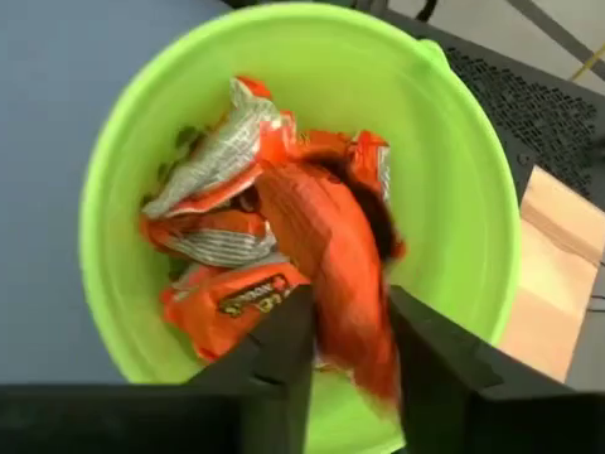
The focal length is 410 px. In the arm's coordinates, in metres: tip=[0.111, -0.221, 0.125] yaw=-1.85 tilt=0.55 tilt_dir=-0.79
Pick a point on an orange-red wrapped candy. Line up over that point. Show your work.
Orange-red wrapped candy: at (329, 257)
Where the gripper would land: (265, 286)
Error right in the image ≈ -0.012 m (measured in the arm's xy plane; from this camera angle, the point appears right of the landing spot)
Error up in the image ≈ 0.009 m
Image right, in the arm's axes = (cos(yaw), sin(yaw)) = (cos(-1.85), sin(-1.85)) = (-0.276, -0.961)
Image up, in the arm's axes = (-sin(yaw), cos(yaw)) = (0.961, -0.276)
Move = error right × image right + error up × image up = -0.012 × (-0.276, -0.961) + 0.009 × (0.961, -0.276) = (0.012, 0.009) m
New position = tip + move = (0.111, -0.221) + (0.012, 0.009) = (0.123, -0.212) m
Distance to move = √(0.012² + 0.009²) = 0.015 m
Lined up before the move (within 0.02 m)? 0.015 < 0.02, so yes
